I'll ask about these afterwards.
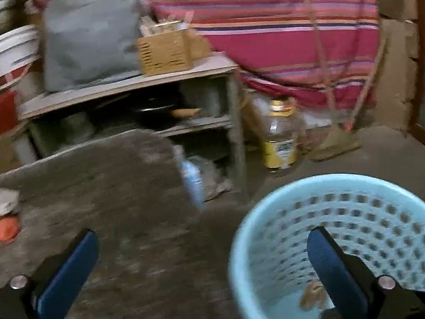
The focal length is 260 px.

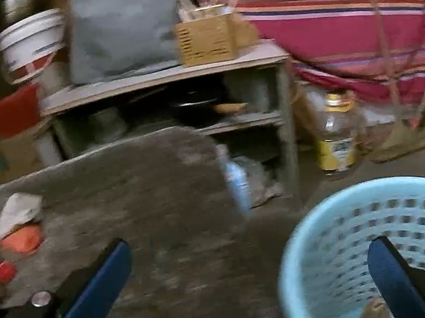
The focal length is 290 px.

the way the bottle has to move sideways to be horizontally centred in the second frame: left.
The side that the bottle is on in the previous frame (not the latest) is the right.
